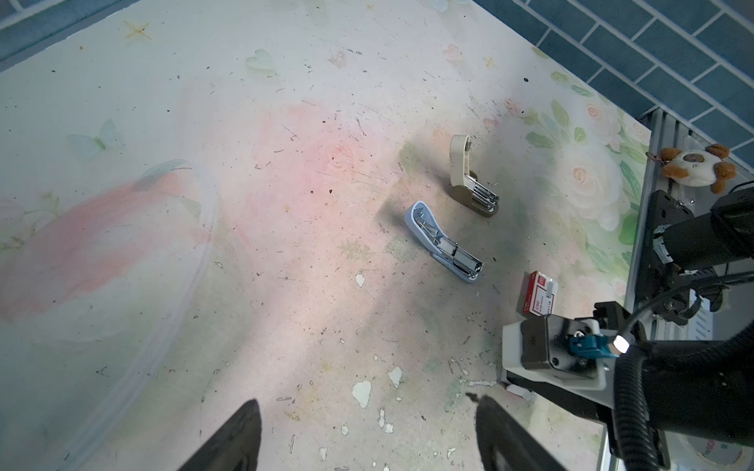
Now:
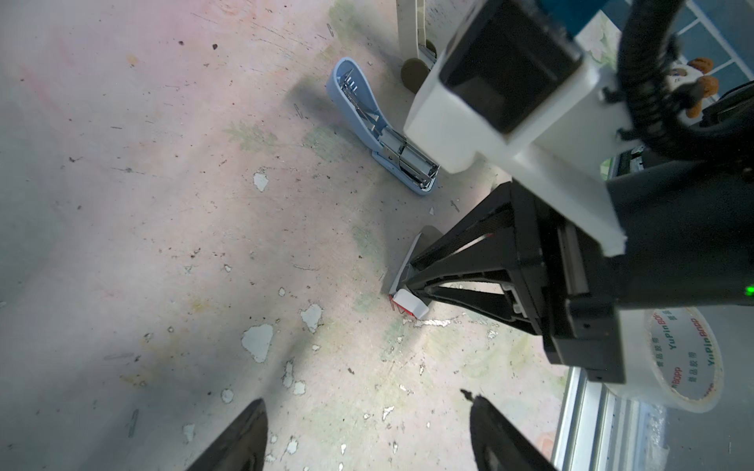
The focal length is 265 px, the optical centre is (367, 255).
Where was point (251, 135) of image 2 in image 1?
[353, 248]
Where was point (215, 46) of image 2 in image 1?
[330, 191]
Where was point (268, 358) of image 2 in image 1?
[368, 405]
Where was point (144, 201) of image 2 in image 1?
[295, 297]
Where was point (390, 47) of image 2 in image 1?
[442, 171]
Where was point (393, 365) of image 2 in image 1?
[454, 415]
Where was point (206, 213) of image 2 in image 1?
[329, 304]
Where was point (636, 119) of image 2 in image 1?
moved
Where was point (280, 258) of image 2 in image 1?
[374, 334]
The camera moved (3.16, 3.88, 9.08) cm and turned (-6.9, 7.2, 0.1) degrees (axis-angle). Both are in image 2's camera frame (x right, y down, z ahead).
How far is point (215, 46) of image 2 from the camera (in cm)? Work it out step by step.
Same point in image 1: (330, 191)
Lens distortion: small, but non-square pixels can throw off triangulation
Depth ~ 19.3 cm
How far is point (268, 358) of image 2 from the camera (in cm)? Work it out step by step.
Same point in image 1: (368, 405)
Lens distortion: small, but non-square pixels can throw off triangulation
Depth ~ 16.5 cm
